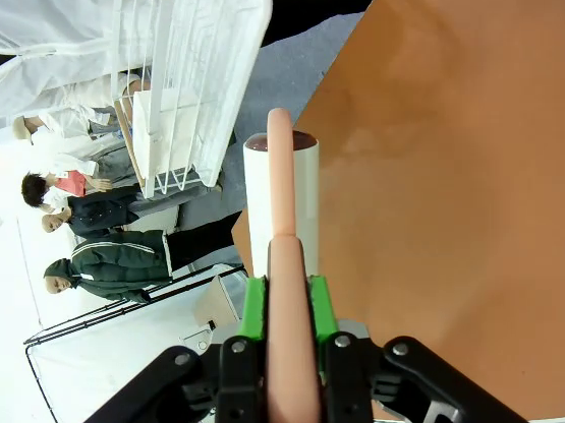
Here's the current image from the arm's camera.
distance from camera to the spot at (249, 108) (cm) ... 274
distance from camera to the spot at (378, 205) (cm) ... 54
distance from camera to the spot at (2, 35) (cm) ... 41
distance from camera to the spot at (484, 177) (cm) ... 37
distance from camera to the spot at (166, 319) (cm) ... 323
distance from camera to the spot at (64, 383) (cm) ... 255
